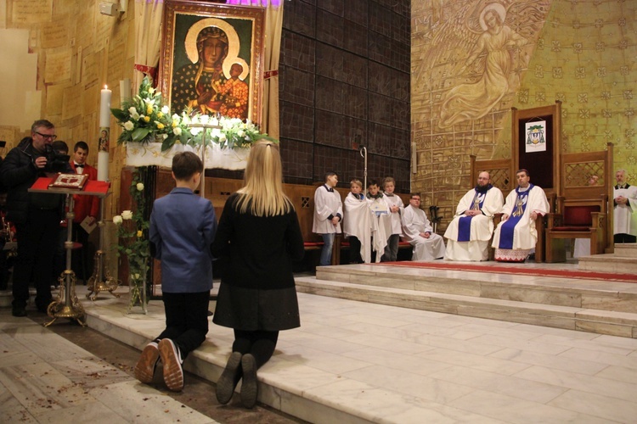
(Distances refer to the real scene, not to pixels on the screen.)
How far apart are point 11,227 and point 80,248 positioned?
2.85 feet

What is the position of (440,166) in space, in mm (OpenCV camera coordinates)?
(2555, -953, 10836)

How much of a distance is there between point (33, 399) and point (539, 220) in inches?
252

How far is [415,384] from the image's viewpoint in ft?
8.19

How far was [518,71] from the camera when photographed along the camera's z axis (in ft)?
32.7

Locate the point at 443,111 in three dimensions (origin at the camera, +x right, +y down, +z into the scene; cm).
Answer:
(263, -211, 1084)

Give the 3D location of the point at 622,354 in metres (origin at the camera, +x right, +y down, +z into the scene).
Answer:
(1.90, 0.89, 3.22)

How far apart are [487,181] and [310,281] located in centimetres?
336

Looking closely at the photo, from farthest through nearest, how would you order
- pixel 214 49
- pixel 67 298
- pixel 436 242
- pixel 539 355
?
pixel 436 242, pixel 214 49, pixel 67 298, pixel 539 355

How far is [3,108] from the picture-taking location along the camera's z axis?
7617 millimetres

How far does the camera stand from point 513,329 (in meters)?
3.99

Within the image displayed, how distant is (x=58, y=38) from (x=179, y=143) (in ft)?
15.4

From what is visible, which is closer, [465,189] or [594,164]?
[594,164]

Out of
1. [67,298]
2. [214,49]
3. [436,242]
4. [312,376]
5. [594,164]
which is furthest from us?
[436,242]

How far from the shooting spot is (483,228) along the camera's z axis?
7.54m

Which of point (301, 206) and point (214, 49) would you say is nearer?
point (214, 49)

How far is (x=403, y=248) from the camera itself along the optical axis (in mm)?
9781

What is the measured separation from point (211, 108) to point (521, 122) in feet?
16.5

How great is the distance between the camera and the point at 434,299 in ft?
16.1

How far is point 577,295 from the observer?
432 cm

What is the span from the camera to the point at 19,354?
131 inches

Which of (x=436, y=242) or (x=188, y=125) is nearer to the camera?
(x=188, y=125)

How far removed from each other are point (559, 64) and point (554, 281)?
6388 millimetres
